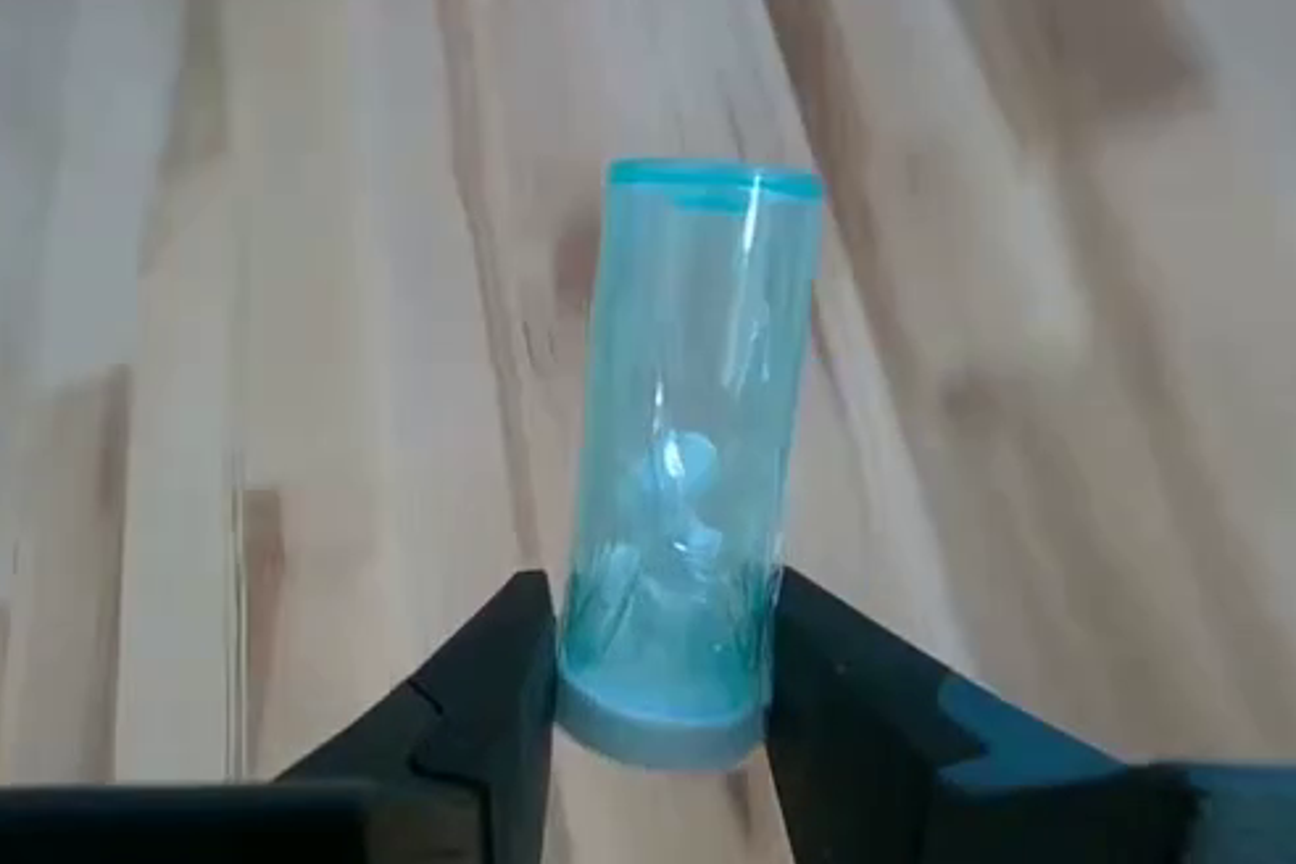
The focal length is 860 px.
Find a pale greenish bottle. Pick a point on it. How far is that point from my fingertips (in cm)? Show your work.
Where the fingertips would meet: at (659, 604), depth ~ 10.9 cm
Pale greenish bottle: at (712, 222), depth ~ 8.7 cm
Ahead = object depth - fingertip depth = 8.7 - 10.9 = -2.2 cm
Right of the fingertips ~ 0.3 cm
Down from the fingertips ~ -4.2 cm
Straight-line distance = sqrt(ahead**2 + right**2 + down**2) = sqrt((-2.2)**2 + 0.3**2 + (-4.2)**2) = 4.8 cm
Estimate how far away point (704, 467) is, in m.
0.090
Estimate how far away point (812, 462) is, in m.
0.195
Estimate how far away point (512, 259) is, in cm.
24.0
